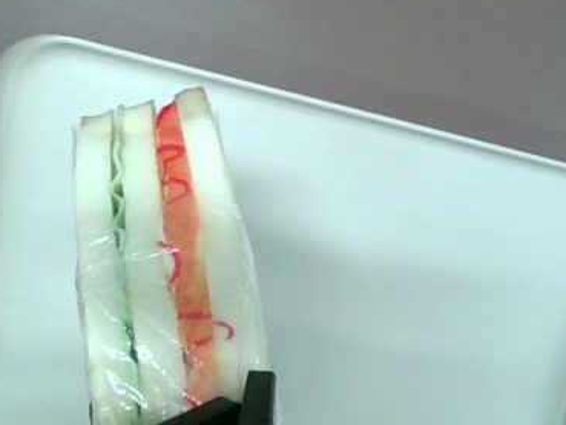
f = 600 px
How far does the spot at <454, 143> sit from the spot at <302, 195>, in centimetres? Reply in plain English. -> The spot at <302, 195> and the spot at <454, 143> are 9.8 centimetres apart.
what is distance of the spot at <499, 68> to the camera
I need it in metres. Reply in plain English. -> The camera sees the spot at <499, 68> at a depth of 0.354 metres.
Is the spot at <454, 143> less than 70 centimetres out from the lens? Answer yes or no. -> Yes.
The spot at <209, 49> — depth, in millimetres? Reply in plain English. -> The distance between the lens and the spot at <209, 49> is 333 millimetres.
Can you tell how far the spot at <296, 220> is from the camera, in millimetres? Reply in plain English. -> The z-distance from the camera to the spot at <296, 220> is 354 millimetres.
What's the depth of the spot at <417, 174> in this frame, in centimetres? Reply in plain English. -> The distance between the lens and the spot at <417, 174> is 35.9 centimetres.
